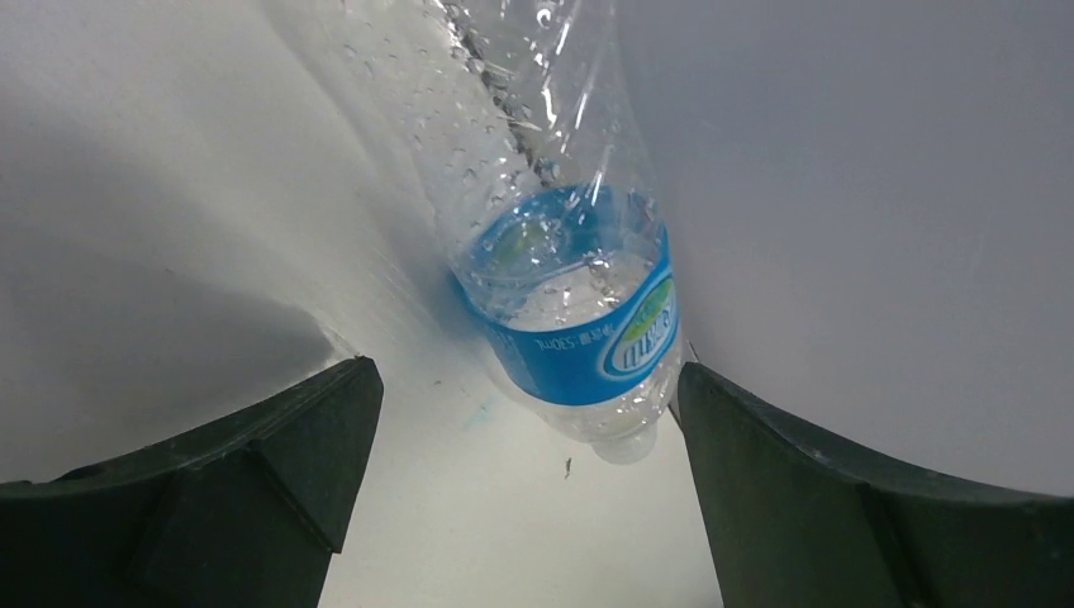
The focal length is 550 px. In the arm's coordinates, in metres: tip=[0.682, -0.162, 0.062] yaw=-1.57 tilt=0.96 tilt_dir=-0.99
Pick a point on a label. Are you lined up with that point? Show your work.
Label: at (579, 364)
Going straight down, the gripper lands at: (421, 324)
Error right in the picture ~ 0.017 m
Error up in the picture ~ -0.003 m
Picture right, in the arm's axes = (cos(yaw), sin(yaw)) = (cos(-1.57), sin(-1.57)) = (0.001, -1.000)
Picture up, in the arm's axes = (-sin(yaw), cos(yaw)) = (1.000, 0.001)
Move = error right * picture right + error up * picture up = 0.017 * (0.001, -1.000) + (-0.003) * (1.000, 0.001) = (-0.003, -0.017) m
New position = tip + move = (0.682, -0.162) + (-0.003, -0.017) = (0.679, -0.179) m
Length of the move = sqrt((-0.003)**2 + (-0.017)**2) = 0.017 m
Lined up (within 0.02 m)? 0.017 < 0.02, so yes
